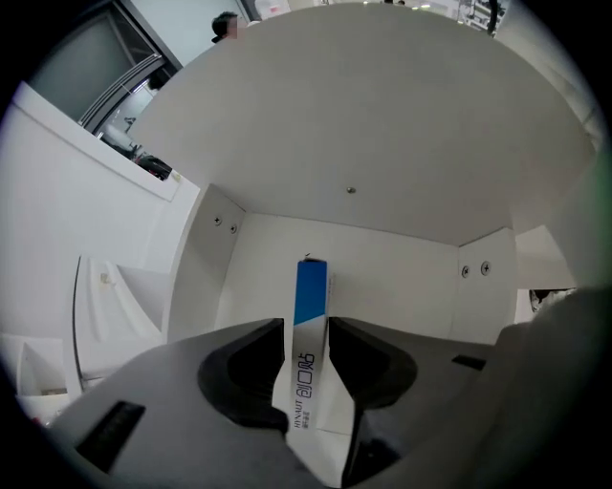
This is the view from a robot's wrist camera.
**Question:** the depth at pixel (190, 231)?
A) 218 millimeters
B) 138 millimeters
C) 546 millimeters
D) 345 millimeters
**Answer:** B

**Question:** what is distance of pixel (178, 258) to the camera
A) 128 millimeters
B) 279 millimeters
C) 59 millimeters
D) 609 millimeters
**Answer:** A

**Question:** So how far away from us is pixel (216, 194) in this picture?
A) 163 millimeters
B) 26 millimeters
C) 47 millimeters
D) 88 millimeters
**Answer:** A

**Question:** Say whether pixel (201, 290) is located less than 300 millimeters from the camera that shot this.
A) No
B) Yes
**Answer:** B

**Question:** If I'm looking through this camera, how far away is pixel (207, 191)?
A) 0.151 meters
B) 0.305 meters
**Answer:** A

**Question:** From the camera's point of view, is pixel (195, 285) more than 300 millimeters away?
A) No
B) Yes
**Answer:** A

